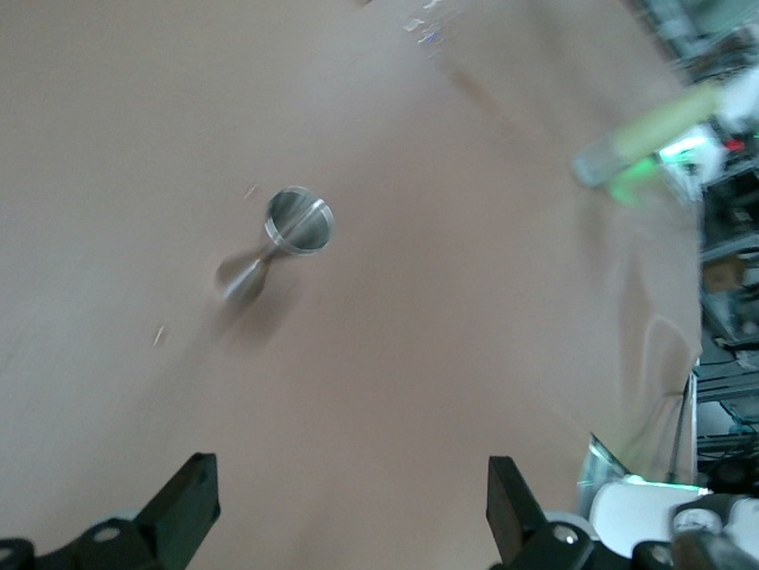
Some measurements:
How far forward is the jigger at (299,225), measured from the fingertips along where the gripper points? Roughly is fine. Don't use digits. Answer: six inches
